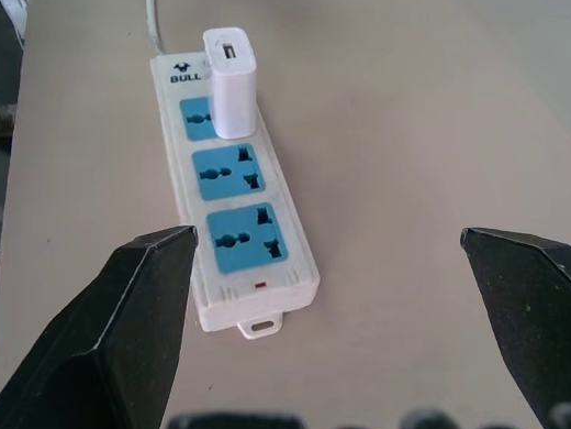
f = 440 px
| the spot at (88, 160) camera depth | 27.0 cm. |
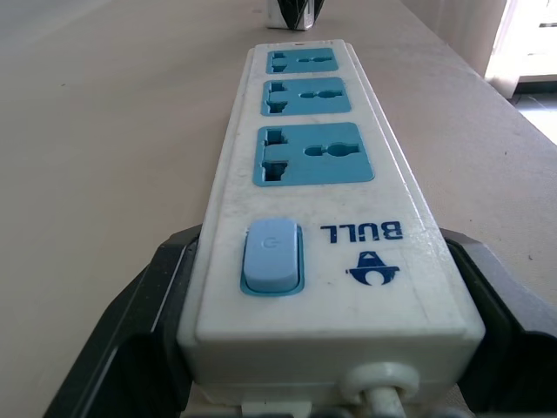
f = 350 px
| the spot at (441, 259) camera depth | 6.9 cm. |
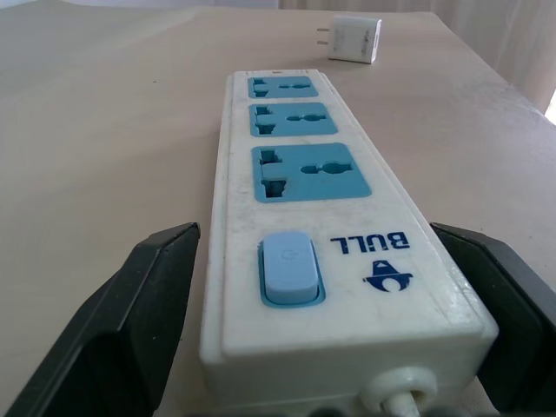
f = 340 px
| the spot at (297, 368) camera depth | 6.3 cm. |
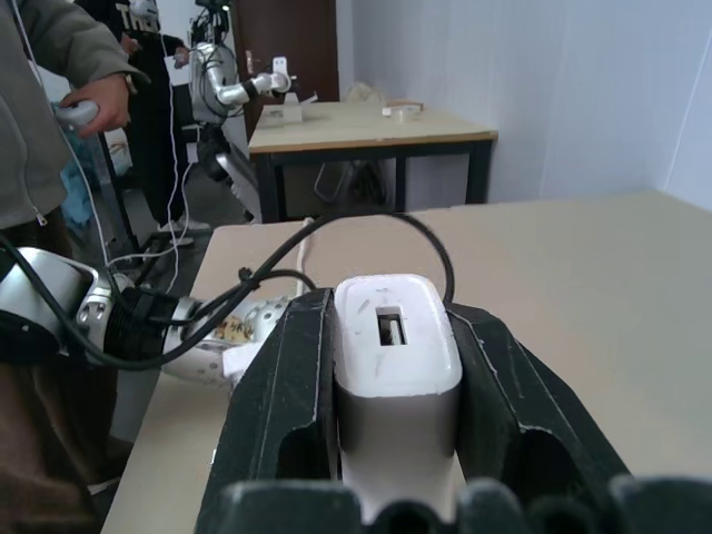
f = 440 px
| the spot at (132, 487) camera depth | 28.2 cm. |
